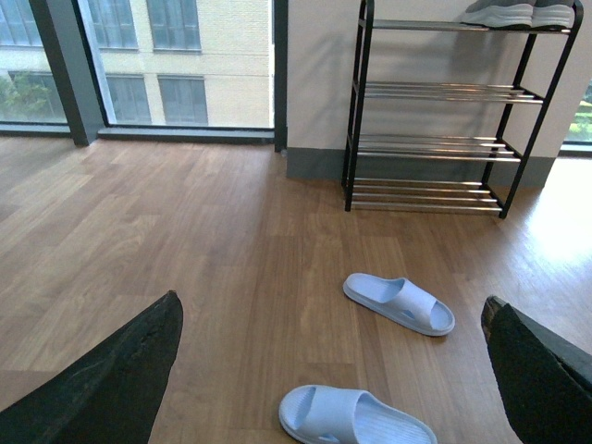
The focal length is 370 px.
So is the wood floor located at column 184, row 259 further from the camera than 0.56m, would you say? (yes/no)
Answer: yes
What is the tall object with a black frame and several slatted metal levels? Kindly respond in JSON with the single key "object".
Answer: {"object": "shoe rack"}
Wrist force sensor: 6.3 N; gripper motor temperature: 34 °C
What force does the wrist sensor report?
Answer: The wrist sensor reports a force of 6.3 N.
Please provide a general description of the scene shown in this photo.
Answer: The photo shows a room with a brown wood-look floor, large windows and a pale building visible outside. Two light-coloured slippers lie apart on the floor, and a dark-framed rack with metal shelves stands against the wall. Two dark gripper fingers extend into view from the lower left and lower right.
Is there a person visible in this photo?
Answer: No, there is not.
